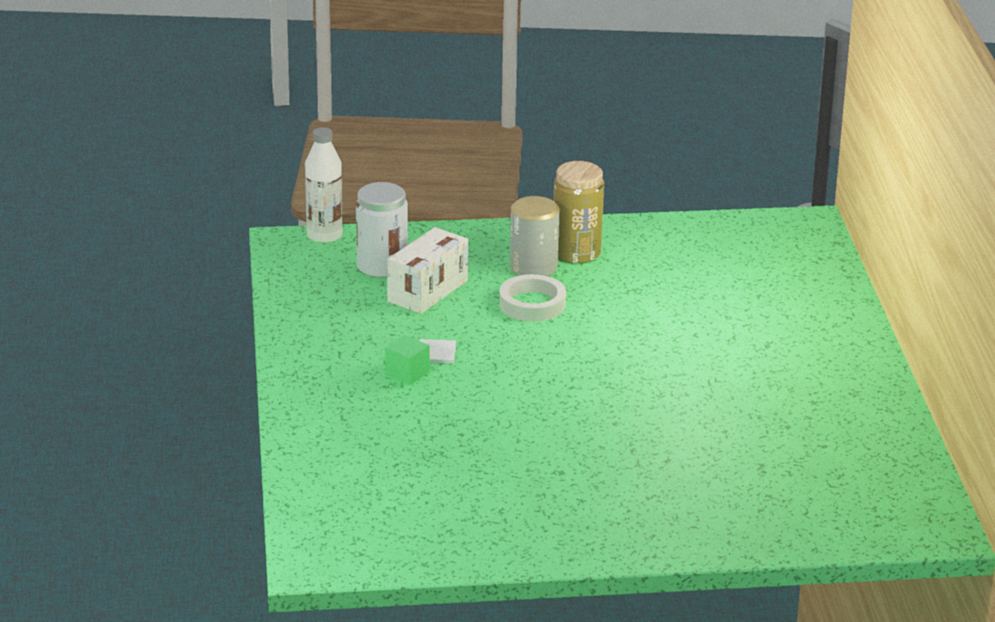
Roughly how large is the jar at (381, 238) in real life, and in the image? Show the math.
True size ≈ 14.6 cm
Edges: (381, 182), (381, 277)
Size in the image = 277 − 182 = 95 px
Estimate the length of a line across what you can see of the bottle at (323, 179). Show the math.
True size ≈ 18.7 cm
Edges: (323, 127), (323, 241)
Size in the image = 241 − 127 = 114 px
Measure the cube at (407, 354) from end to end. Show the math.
True size ≈ 7.0 cm
Edges: (407, 336), (407, 383)
Size in the image = 383 − 336 = 47 px
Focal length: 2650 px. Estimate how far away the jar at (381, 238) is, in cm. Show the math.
Distance = focal length × true size / size in the image = 2650 × 14.6 / 95 = 407.3 cm
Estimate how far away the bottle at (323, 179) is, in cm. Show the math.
Distance = focal length × true size / size in the image = 2650 × 18.7 / 114 = 434.7 cm
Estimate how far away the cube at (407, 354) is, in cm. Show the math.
Distance = focal length × true size / size in the image = 2650 × 7.0 / 47 = 394.7 cm
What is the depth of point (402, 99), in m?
6.604
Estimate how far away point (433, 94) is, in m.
6.633
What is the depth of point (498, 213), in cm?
513.7
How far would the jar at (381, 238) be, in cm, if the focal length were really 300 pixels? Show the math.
Distance = focal length × true size / size in the image = 300 × 14.6 / 95 = 46.1 cm
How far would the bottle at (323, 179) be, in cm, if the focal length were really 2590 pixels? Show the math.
Distance = focal length × true size / size in the image = 2590 × 18.7 / 114 = 424.9 cm
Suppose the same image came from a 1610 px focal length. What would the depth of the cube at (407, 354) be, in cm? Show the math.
Distance = focal length × true size / size in the image = 1610 × 7.0 / 47 = 239.8 cm
